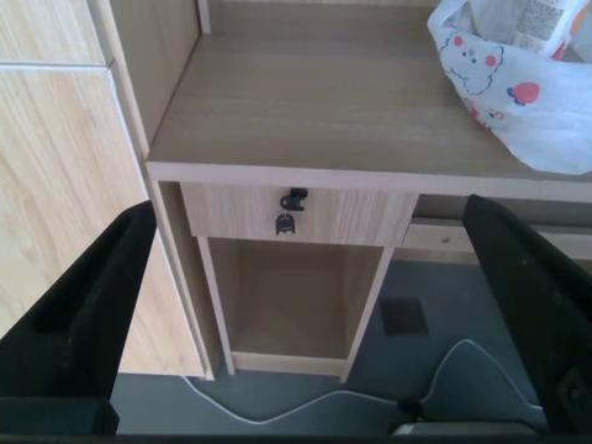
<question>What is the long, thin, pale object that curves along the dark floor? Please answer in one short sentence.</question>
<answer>It is a cable.</answer>
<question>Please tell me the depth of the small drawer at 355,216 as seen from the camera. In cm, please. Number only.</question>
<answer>52.8</answer>
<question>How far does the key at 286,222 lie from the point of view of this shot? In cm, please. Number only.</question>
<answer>50.8</answer>
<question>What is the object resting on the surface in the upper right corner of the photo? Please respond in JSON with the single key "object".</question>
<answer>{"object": "white bag with printed cartoon pictures"}</answer>
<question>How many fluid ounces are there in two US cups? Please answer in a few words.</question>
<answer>16 US fluid ounces</answer>
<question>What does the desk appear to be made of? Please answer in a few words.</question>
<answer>Wood or wood-effect board</answer>
